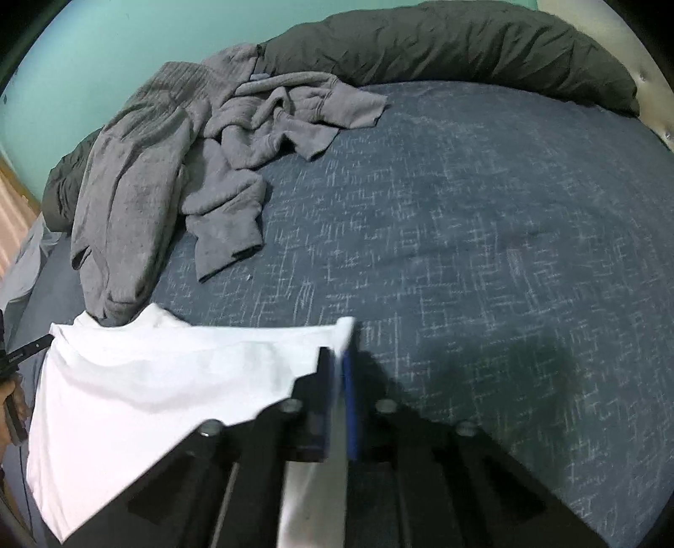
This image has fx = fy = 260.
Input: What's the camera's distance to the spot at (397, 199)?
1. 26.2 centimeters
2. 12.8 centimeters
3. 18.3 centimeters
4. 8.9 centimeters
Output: 3
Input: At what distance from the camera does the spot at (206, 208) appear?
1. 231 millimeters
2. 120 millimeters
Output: 1
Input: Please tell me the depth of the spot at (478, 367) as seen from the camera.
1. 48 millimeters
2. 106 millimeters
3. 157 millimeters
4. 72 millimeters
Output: 2
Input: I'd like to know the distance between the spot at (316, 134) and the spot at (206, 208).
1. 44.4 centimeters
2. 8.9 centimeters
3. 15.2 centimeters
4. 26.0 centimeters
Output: 3
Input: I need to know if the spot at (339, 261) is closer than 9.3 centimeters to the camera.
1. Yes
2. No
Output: 2
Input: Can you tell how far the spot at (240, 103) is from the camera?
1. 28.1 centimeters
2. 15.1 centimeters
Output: 1
